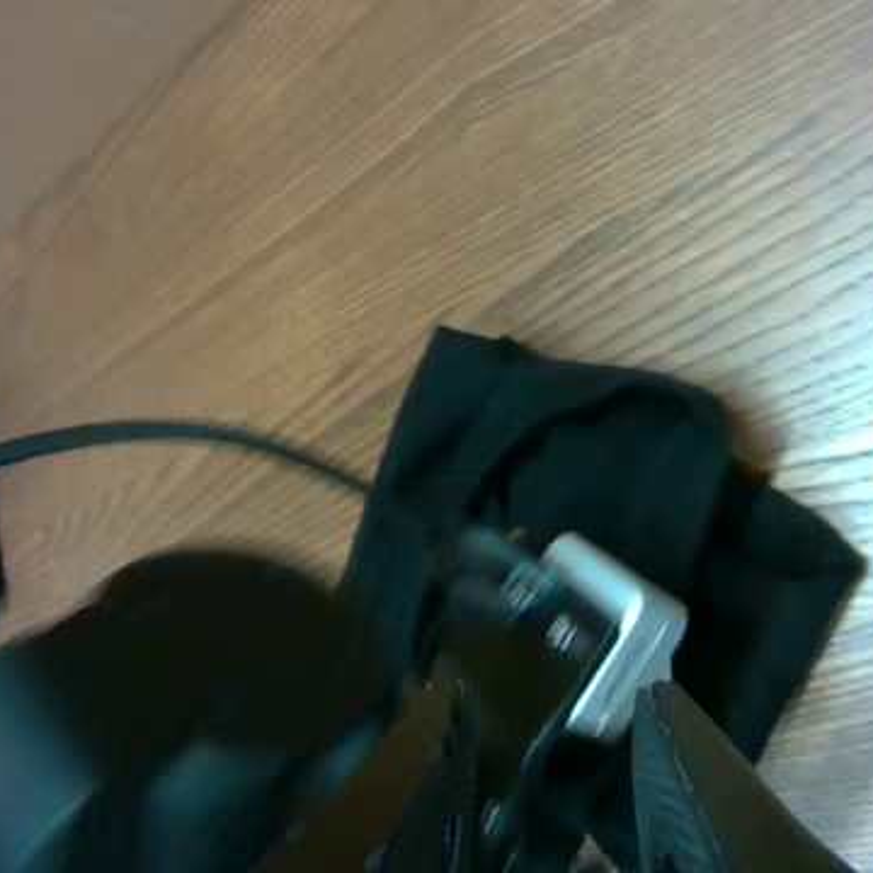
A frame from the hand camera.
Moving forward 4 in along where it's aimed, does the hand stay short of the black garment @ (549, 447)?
Yes

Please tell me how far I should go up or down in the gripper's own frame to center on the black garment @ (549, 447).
Down: 2.5 in

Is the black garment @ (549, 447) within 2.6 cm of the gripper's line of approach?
No

